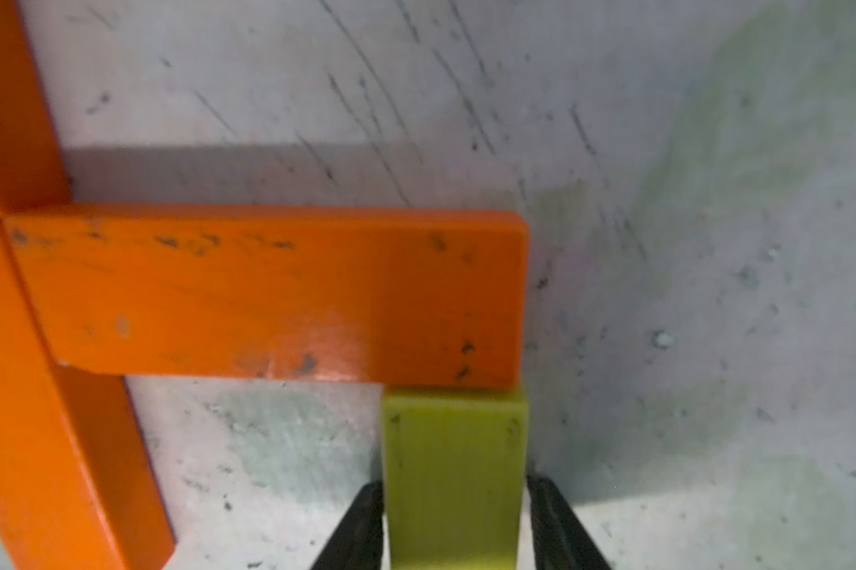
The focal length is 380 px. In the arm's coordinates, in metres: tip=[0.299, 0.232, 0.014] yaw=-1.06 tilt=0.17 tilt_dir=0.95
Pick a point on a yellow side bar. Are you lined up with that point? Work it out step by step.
Yellow side bar: pixel (454, 446)
Going straight down, the gripper lands at: (450, 497)
Gap right in the picture ≈ 0.003 m
Gap up in the picture ≈ 0.027 m
Picture right, in the arm's axes = (cos(yaw), sin(yaw)) = (cos(-1.06), sin(-1.06)) = (0.489, -0.872)
Picture up, in the arm's axes = (-sin(yaw), cos(yaw)) = (0.872, 0.489)
Move = gap right × picture right + gap up × picture up = 0.003 × (0.489, -0.872) + 0.027 × (0.872, 0.489) = (0.025, 0.011) m
New position = tip + move = (0.299, 0.232) + (0.025, 0.011) = (0.324, 0.243) m
Distance to move = √(0.025² + 0.011²) = 0.027 m
Lined up (within 0.02 m)? 0.027 ≥ 0.02, so no
